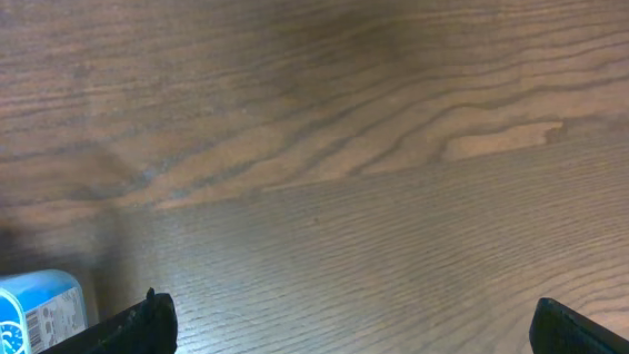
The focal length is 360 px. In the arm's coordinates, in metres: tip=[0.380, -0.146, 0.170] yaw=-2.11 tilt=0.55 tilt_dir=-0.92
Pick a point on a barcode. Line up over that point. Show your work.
Barcode: at (33, 317)
Spot straight below the gripper: (299, 258)
Gap right in the image ≈ -0.147 m
Gap up in the image ≈ -0.026 m
Image right, in the arm's axes = (cos(yaw), sin(yaw)) = (cos(-2.11), sin(-2.11)) = (-0.513, -0.858)
Image up, in the arm's axes = (-sin(yaw), cos(yaw)) = (0.858, -0.513)
Move = gap right * image right + gap up * image up = -0.147 * (-0.513, -0.858) + (-0.026) * (0.858, -0.513) = (0.053, 0.139) m
Target = tip + move = (0.380, -0.146) + (0.053, 0.139) = (0.433, -0.007) m
Distance to move = sqrt(0.053^2 + 0.139^2) = 0.149 m
Already lined up (within 0.02 m)? 0.149 >= 0.02, so no
